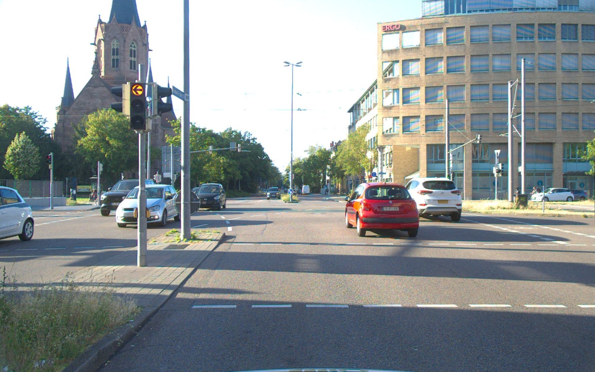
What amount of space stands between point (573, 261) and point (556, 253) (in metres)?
1.08

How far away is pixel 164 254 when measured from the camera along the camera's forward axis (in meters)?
10.6

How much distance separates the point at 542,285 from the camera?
751 cm

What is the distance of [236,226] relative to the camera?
17.5 meters

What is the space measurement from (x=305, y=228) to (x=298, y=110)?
13743mm

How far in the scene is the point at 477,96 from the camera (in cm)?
6296

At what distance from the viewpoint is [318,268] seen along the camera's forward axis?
895 centimetres

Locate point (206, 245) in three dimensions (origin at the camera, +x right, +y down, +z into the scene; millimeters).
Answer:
(-2303, 1438, 11976)

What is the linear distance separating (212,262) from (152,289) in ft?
7.95

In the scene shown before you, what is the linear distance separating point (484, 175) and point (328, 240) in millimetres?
54861

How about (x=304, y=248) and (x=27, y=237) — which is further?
(x=27, y=237)

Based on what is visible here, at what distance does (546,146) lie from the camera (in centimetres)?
6269

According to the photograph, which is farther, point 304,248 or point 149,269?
point 304,248

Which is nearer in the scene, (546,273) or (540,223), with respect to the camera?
(546,273)

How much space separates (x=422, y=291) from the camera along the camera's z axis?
23.3 ft

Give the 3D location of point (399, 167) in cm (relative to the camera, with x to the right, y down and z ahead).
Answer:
(1472, -220, 7585)

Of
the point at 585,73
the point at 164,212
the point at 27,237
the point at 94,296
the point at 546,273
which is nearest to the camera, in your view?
the point at 94,296

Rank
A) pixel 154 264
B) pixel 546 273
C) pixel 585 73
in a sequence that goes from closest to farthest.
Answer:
pixel 546 273 < pixel 154 264 < pixel 585 73

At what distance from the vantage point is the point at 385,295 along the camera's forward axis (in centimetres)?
692

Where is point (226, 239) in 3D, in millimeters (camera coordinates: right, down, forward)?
(-2023, 1446, 13434)

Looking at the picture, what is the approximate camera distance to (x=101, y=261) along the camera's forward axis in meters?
9.85

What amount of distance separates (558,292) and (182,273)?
5796 mm

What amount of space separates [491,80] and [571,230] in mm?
50553
